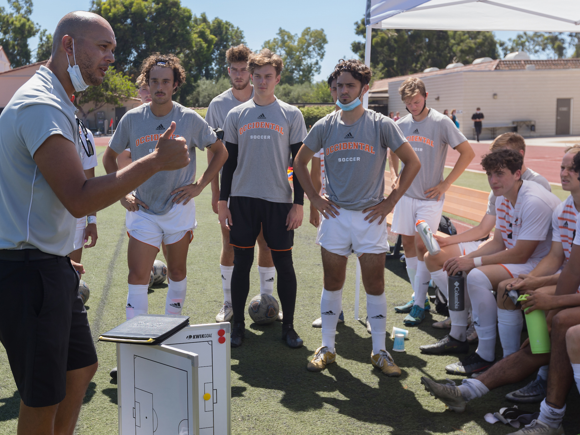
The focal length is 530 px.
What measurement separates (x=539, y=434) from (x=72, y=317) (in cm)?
259

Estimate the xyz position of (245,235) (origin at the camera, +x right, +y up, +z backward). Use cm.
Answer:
(-38, -16, -451)

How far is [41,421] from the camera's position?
2165 millimetres

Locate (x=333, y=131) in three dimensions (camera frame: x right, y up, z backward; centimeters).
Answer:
(34, 68, -415)

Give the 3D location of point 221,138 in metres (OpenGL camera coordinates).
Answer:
(-0.56, 0.64, -4.27)

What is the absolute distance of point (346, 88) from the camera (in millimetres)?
3989

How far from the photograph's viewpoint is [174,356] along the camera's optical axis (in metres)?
2.45

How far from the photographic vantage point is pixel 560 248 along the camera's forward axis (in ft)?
12.6

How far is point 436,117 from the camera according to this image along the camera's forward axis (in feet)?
17.6

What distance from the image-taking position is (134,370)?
8.64 ft

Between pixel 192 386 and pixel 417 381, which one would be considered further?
pixel 417 381

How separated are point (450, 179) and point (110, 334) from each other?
12.9 feet

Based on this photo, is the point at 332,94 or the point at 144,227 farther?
the point at 332,94

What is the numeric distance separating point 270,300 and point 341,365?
108cm

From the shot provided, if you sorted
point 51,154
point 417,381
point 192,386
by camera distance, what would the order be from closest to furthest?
point 51,154, point 192,386, point 417,381

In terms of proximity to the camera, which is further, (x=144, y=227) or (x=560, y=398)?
(x=144, y=227)

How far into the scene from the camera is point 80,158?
80.4 inches

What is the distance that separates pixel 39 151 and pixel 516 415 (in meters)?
3.04

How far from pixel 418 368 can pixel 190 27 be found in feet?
235

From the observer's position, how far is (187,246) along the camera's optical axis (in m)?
4.18

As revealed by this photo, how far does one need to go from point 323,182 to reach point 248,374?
2.81 m

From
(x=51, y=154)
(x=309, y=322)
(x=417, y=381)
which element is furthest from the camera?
(x=309, y=322)

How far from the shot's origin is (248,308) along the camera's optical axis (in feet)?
16.9
